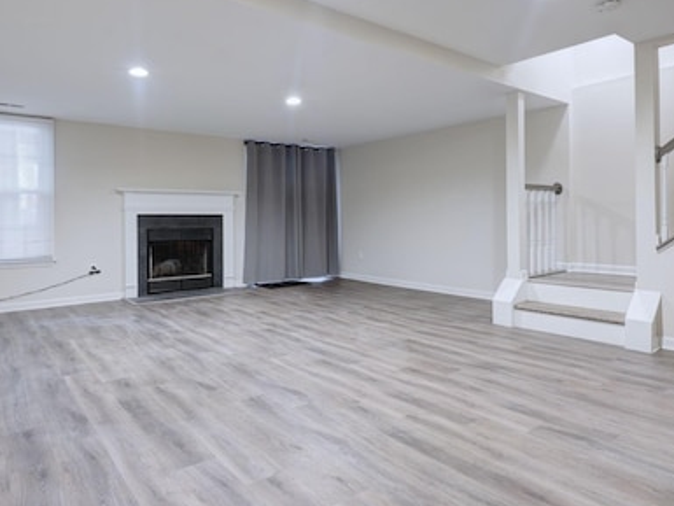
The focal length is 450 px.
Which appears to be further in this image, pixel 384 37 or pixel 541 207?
pixel 541 207

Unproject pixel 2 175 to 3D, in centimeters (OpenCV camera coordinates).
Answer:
(-388, -89, 483)

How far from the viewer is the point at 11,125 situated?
4861 millimetres

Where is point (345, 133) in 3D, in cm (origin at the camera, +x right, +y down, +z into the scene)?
(10, -182, 679)

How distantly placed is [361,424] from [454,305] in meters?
3.62

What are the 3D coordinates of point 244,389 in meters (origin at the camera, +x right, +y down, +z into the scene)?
(-0.60, 0.85, 2.87)

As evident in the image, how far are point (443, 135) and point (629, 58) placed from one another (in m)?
2.24

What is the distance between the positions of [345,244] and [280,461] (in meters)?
6.32

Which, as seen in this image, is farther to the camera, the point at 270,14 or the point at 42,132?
the point at 42,132

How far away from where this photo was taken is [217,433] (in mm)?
2293

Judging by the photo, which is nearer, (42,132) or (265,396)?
(265,396)

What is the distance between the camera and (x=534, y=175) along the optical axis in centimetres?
576

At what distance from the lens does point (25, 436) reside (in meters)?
2.17

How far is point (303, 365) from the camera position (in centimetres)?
338

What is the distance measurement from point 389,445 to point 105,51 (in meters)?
3.30

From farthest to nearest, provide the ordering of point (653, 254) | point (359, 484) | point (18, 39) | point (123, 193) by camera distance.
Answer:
point (123, 193), point (653, 254), point (18, 39), point (359, 484)

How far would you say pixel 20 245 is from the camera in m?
5.03

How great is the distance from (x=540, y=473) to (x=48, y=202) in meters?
5.63

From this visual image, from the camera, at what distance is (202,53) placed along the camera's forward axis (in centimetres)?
332

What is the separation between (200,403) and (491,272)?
4524 mm

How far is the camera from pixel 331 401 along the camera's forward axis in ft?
8.93

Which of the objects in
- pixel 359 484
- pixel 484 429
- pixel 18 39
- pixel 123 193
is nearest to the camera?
pixel 359 484

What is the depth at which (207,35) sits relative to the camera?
2.99 metres
